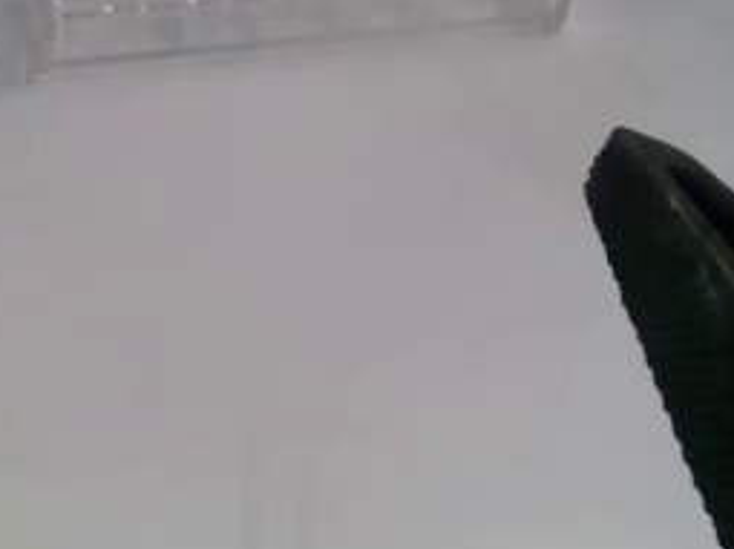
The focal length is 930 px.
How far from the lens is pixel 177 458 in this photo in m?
0.264

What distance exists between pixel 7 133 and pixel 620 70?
0.254m

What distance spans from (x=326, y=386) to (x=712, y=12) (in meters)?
0.272

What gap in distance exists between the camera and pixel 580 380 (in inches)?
11.60

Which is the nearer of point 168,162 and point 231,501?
point 231,501

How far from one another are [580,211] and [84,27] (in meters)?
0.213

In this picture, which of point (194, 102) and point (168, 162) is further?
point (194, 102)

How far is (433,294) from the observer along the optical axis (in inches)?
12.38

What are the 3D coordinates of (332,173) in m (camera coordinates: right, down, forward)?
(-0.014, -0.038, 0.354)

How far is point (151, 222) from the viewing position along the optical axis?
32.9 cm

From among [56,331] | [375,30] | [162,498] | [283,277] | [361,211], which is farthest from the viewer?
[375,30]

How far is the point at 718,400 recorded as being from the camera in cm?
10.4

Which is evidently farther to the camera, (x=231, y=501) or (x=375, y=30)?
(x=375, y=30)

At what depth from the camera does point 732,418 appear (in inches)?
3.98

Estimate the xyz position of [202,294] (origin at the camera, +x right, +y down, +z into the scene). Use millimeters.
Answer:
(-54, 7, 307)

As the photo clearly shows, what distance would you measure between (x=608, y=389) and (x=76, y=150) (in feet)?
0.680

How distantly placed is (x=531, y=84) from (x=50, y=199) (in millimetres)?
200

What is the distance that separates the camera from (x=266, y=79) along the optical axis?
395 mm

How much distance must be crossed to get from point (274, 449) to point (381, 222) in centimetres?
10.0

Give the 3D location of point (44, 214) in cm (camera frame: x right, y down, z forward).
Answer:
(-11.8, -2.2, 33.0)

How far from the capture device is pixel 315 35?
41.3 centimetres

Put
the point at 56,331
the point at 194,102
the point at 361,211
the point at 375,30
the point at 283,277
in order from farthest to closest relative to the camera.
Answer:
the point at 375,30 > the point at 194,102 > the point at 361,211 > the point at 283,277 > the point at 56,331

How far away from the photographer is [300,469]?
26.5 centimetres
